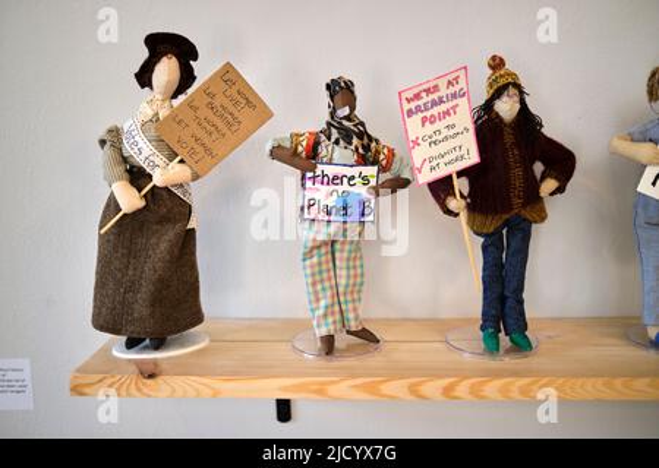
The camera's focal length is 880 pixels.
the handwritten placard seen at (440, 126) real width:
6.9cm.
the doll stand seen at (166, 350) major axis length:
10.3cm.
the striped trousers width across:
5.8cm.
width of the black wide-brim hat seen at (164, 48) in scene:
5.6cm.
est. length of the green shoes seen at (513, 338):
5.1cm.
